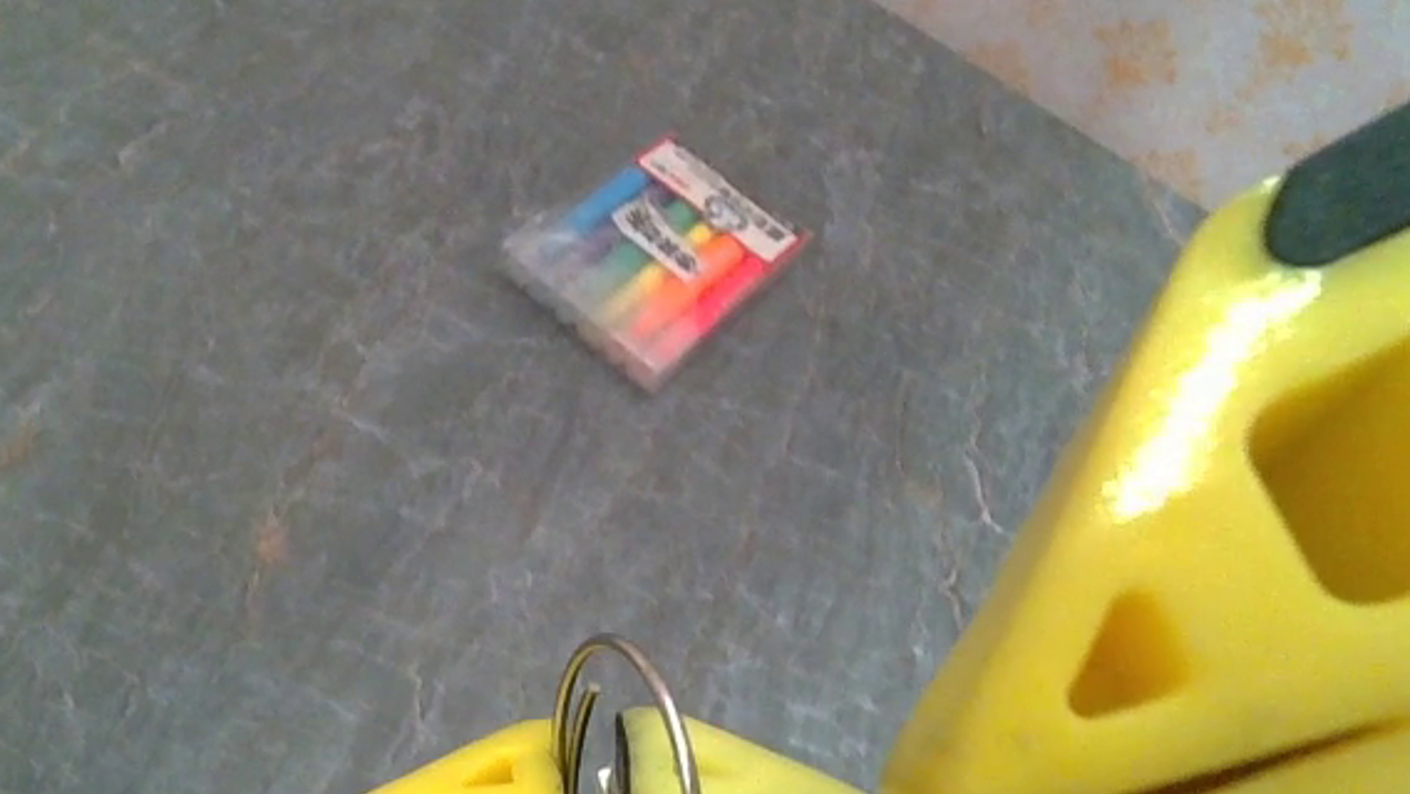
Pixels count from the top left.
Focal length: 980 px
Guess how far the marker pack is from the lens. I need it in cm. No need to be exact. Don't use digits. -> forty-six centimetres
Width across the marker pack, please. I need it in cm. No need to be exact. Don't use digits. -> nine centimetres
